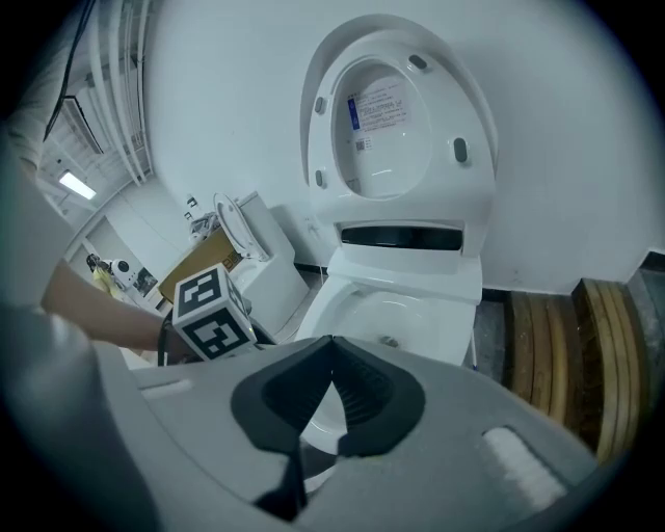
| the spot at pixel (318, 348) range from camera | 9 centimeters |
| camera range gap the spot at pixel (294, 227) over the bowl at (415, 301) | 45 centimeters |
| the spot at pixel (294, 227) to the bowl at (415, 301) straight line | 72 centimeters |
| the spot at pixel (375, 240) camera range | 37 centimeters |
